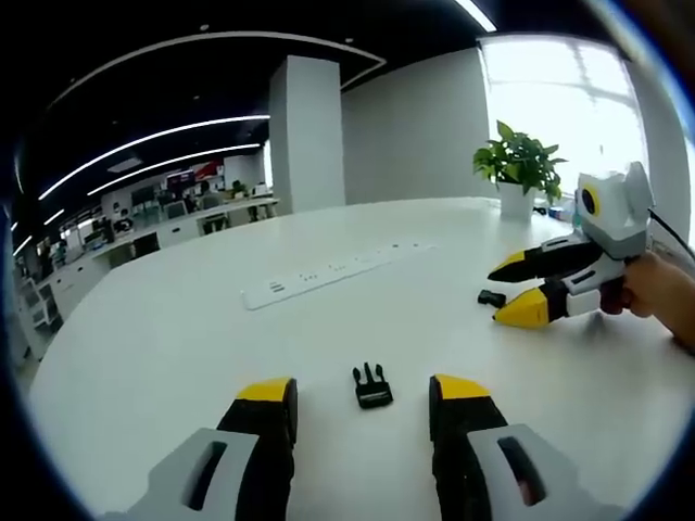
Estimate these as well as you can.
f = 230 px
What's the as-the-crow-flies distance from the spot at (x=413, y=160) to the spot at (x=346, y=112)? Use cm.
about 153.7 centimetres
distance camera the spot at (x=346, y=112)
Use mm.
about 2974 millimetres
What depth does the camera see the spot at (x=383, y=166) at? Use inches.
about 111.0 inches
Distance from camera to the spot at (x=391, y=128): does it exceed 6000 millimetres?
no
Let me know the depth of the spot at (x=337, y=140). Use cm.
about 237.8 centimetres
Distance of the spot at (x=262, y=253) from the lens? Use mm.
about 365 millimetres
